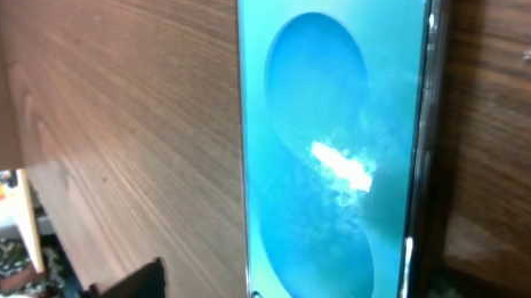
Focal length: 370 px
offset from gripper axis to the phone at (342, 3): right by 10 millimeters / up by 65 millimeters
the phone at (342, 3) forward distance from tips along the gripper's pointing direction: 20 millimeters
